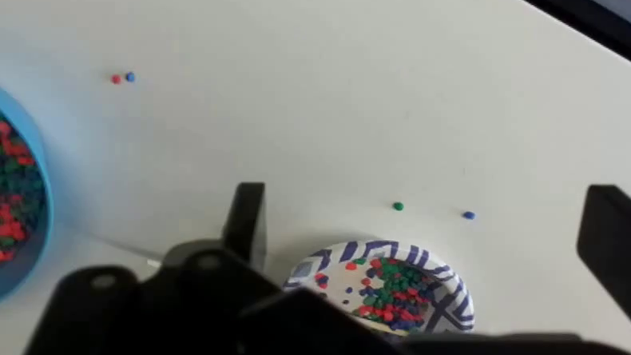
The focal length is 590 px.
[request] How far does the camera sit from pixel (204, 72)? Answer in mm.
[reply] 376 millimeters
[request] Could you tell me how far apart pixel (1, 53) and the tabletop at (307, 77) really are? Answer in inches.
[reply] 7.8 inches
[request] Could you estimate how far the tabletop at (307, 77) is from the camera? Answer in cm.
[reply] 37.7 centimeters
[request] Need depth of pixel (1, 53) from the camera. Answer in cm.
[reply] 37.2 centimeters
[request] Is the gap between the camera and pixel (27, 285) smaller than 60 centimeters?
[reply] Yes
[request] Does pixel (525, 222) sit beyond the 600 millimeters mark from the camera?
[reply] No
